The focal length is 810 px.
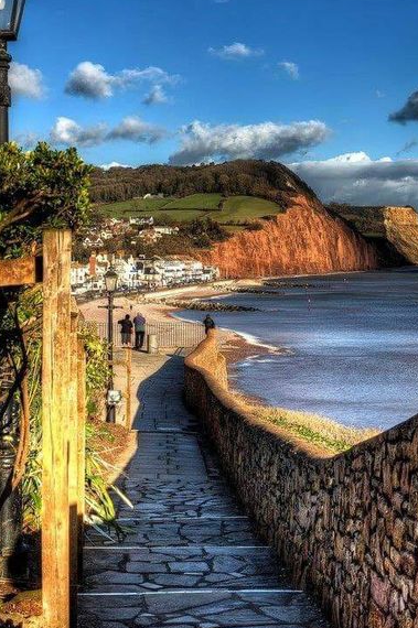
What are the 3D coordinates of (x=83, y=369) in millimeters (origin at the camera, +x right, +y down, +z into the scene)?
(-940, 416, 6061)

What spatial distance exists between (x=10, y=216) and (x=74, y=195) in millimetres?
414

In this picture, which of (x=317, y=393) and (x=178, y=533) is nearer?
(x=178, y=533)

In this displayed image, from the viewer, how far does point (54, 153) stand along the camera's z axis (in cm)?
496

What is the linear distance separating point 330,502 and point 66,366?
93.9 inches

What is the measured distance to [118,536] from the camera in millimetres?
7073

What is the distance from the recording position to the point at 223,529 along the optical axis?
25.4 feet

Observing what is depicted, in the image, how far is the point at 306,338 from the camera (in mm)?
51254

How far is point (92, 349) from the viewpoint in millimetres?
9658

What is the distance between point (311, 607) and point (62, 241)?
3.12 m

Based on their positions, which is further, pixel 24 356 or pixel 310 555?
pixel 310 555

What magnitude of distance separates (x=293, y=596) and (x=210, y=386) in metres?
7.61

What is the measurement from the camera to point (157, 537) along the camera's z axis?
7219mm

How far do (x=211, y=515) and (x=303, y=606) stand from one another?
10.1 feet

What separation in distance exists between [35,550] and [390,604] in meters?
2.96

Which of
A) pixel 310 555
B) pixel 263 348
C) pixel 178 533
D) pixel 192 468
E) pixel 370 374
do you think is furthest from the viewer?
pixel 263 348

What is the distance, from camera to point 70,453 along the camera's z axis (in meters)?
4.76

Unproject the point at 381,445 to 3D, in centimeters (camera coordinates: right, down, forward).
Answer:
(90, 69, 427)

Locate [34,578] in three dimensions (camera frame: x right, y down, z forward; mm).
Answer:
(-1162, 1767, 5431)

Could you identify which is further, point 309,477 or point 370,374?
point 370,374

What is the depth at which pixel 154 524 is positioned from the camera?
25.3 ft

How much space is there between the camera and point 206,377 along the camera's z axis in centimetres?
1448

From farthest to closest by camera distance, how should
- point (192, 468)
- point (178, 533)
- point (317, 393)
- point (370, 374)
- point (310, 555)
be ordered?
point (370, 374) → point (317, 393) → point (192, 468) → point (178, 533) → point (310, 555)
